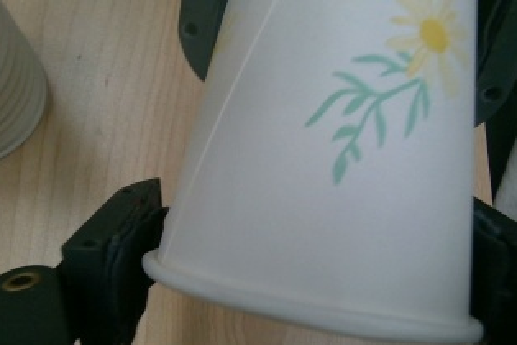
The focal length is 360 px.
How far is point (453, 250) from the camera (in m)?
0.061
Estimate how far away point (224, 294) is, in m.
0.059
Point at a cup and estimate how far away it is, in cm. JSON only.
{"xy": [330, 204], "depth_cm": 5.6}
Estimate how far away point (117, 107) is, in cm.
16.5
